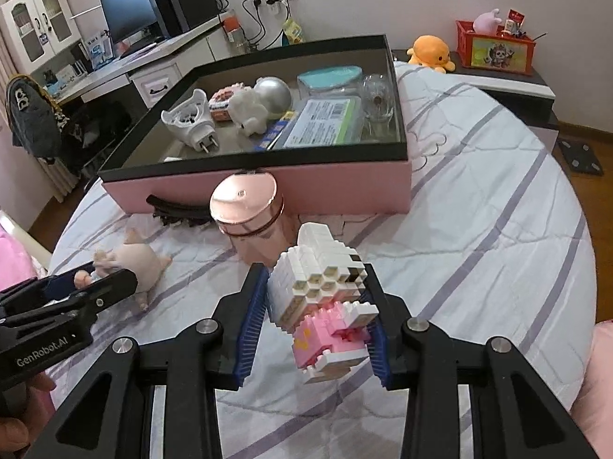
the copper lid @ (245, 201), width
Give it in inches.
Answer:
approximately 1.7 inches
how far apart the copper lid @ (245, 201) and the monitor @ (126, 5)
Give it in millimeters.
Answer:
approximately 1797 millimeters
